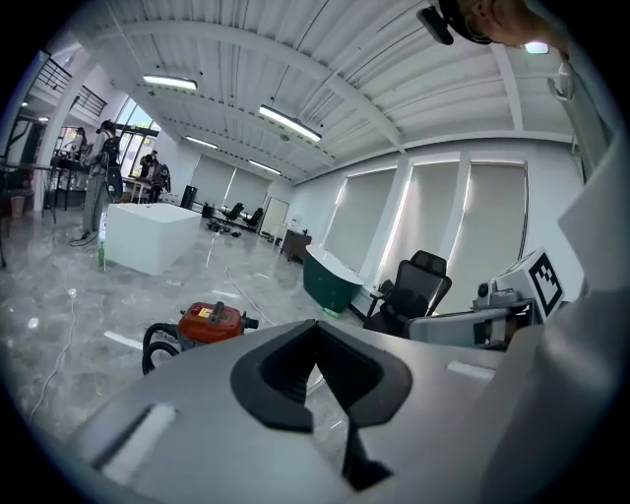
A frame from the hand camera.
I'm trying to figure out if the surface at (x=188, y=322) or the surface at (x=197, y=163) is closer to the camera. Which?
For the surface at (x=188, y=322) versus the surface at (x=197, y=163), closer to the camera is the surface at (x=188, y=322).
For this image, determine the depth of the surface at (x=347, y=208).
The surface at (x=347, y=208) has a depth from the camera of 3.24 m.
What's the length of the vector from the surface at (x=405, y=261) to the surface at (x=188, y=322)?
The surface at (x=188, y=322) lies at a distance from the surface at (x=405, y=261) of about 1.71 m.
I'm checking: the surface at (x=387, y=190) further than 1 m from the camera?
yep
Less than 4 m between the lens and the surface at (x=202, y=269)?
yep
So how far is the surface at (x=197, y=163) from the surface at (x=208, y=329)?
Going straight from the surface at (x=197, y=163) to the surface at (x=208, y=329) covers 6.49 m.
Looking at this photo, is the surface at (x=208, y=329) farther from the camera than the surface at (x=405, y=261)?
nope
Estimate, in the real 3D scene, the distance from the surface at (x=202, y=269) to the surface at (x=387, y=190).
Measured point to point, the surface at (x=202, y=269) and the surface at (x=387, y=190) are 3.16 m apart.
